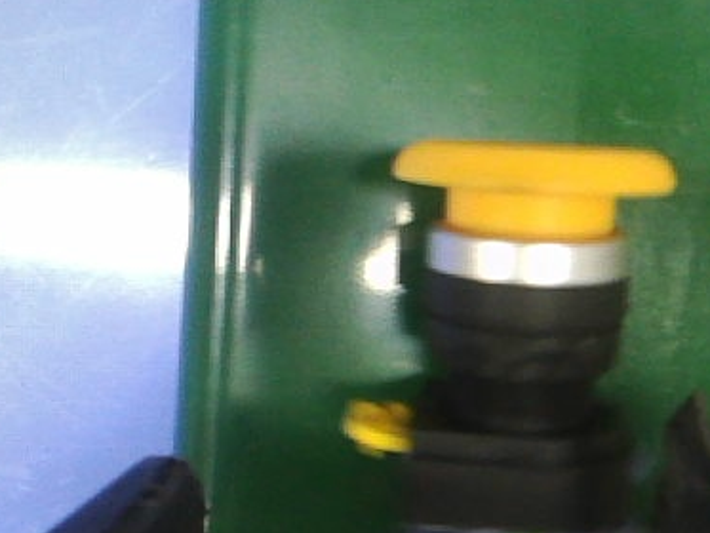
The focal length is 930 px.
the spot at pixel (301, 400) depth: 15.8 centimeters.
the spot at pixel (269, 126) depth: 15.6 centimeters.
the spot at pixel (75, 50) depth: 21.6 centimeters.
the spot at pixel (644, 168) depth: 13.1 centimeters.
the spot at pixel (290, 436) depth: 15.8 centimeters.
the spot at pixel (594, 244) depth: 13.2 centimeters.
